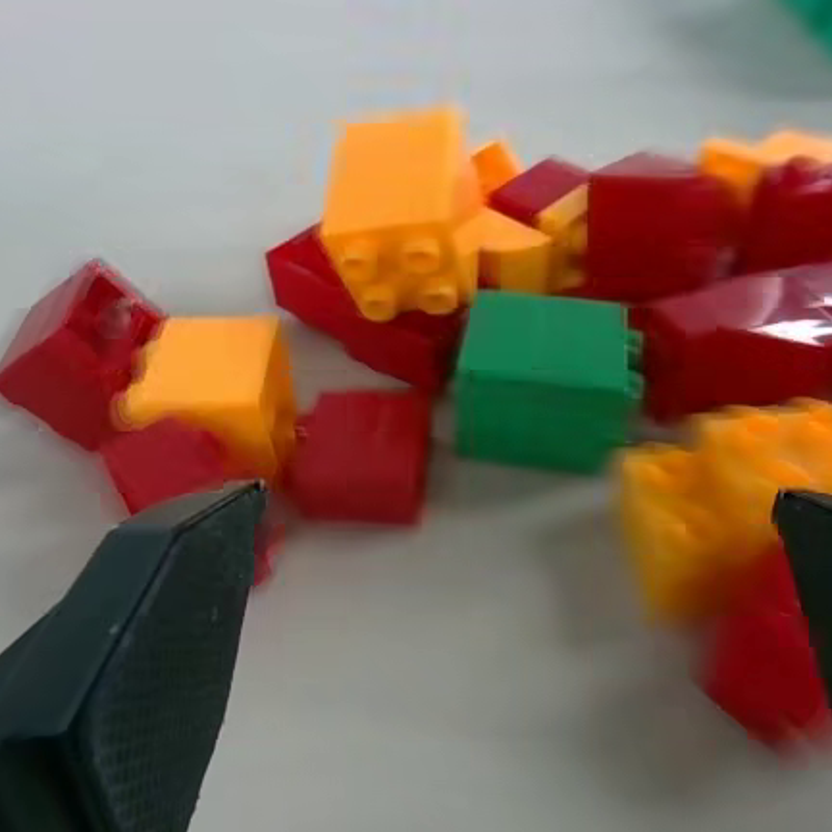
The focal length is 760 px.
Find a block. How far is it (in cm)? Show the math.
Position in the image: (70, 357)
Edges: (42, 420), (126, 280)
Span in the image = √((126 − 42)² + (420 − 280)²) = 163 px
True span ≈ 4.1 cm
Distance = focal length × true span / span in the image = 760 × 4.1 / 163 = 19.1 cm
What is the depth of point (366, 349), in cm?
20.8
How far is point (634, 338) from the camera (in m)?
0.184
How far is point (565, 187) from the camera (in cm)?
21.7
